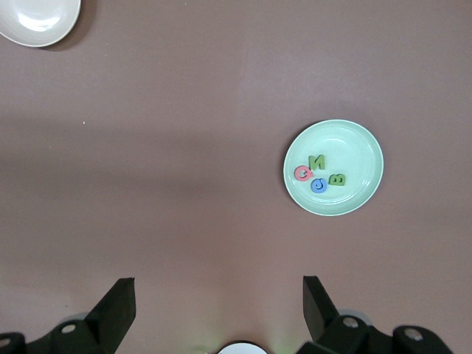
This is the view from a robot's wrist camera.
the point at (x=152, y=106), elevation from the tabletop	0.0 cm
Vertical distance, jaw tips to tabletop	44.4 cm
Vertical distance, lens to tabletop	58.8 cm
